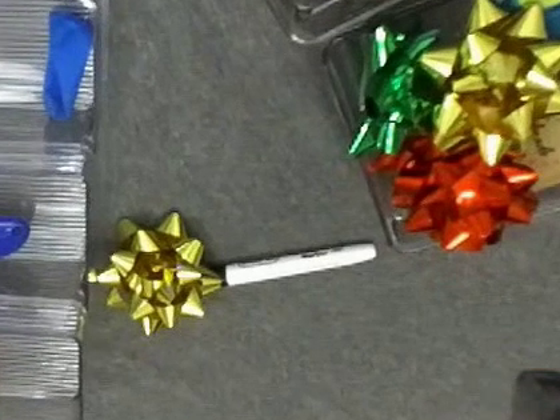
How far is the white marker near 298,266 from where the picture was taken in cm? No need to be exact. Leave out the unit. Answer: 59
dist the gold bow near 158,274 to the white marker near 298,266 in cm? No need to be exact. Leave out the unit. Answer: 8
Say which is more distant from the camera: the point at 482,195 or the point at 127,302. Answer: point at 127,302
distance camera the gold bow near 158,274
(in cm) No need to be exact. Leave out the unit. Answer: 57
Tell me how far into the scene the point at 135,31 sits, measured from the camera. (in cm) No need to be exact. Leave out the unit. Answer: 51
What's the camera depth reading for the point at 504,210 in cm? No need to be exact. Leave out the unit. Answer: 49
